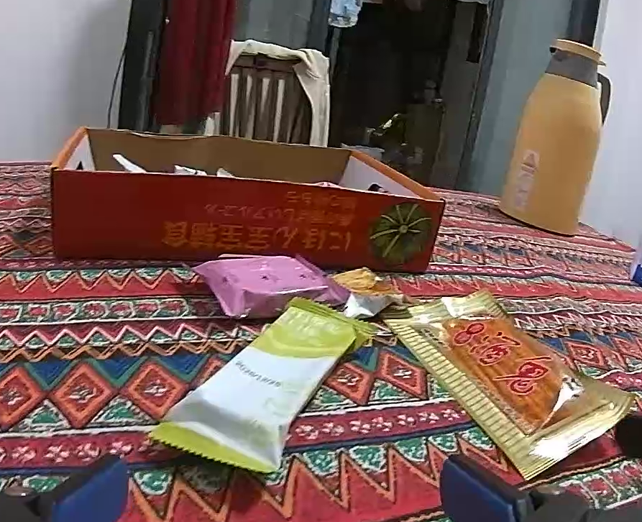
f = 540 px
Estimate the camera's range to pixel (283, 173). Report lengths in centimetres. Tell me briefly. Approximately 63.4 cm.
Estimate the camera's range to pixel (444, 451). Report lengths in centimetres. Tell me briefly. Approximately 24.7 cm.
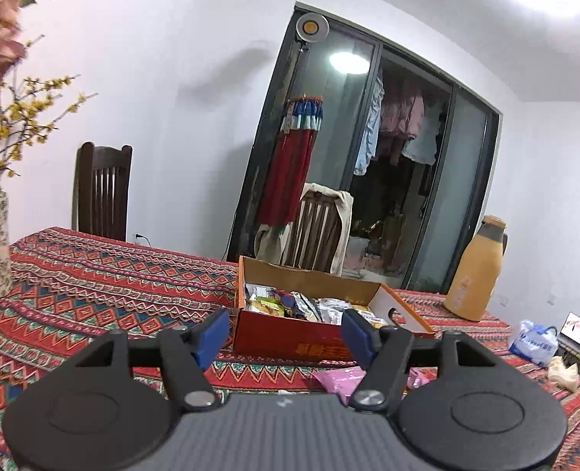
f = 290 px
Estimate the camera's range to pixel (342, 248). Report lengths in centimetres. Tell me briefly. Approximately 183.1 cm.
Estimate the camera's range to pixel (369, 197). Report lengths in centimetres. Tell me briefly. Approximately 386.2 cm.
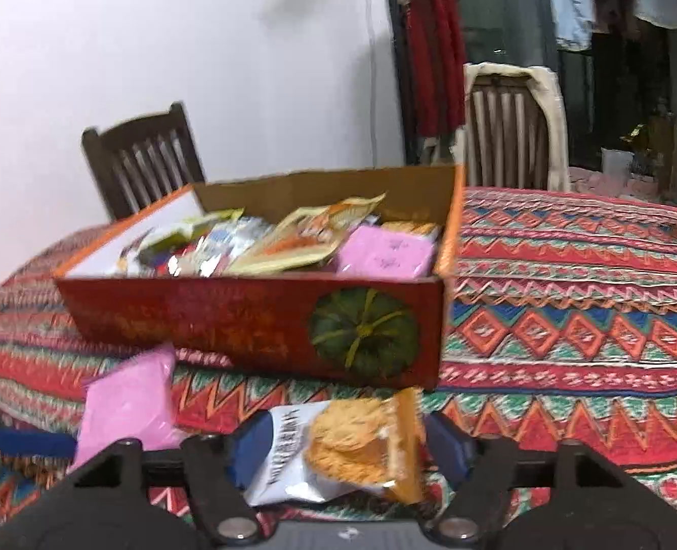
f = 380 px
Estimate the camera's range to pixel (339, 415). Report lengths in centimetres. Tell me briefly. Approximately 12.8 cm.
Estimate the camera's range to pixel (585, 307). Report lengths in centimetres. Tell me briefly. Approximately 22.9 cm.
